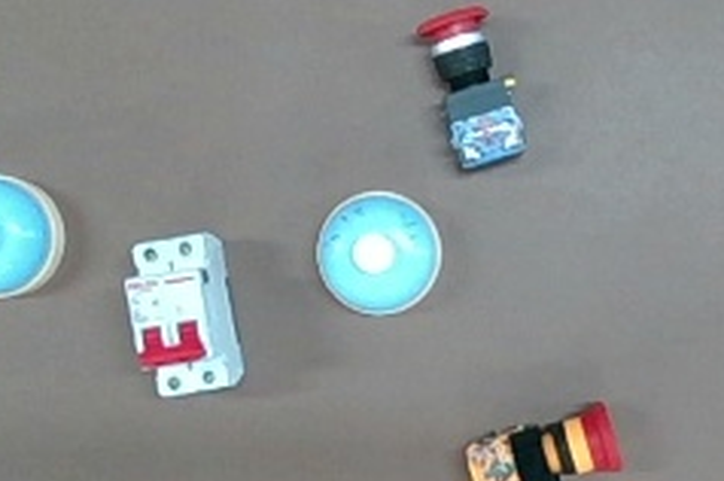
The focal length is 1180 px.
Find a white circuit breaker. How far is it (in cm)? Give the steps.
Pixel: (177, 308)
Edge pixels: (169, 240), (194, 390)
Span in pixels = √((194 − 169)² + (390 − 240)²) = 152 px
Real span ≈ 7.5 cm
Depth = focal length × real span ÷ span in pixels = 1180 × 7.5 ÷ 152 = 58.2 cm
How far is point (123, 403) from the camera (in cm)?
62.8
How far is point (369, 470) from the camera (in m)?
0.632
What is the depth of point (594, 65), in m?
0.617
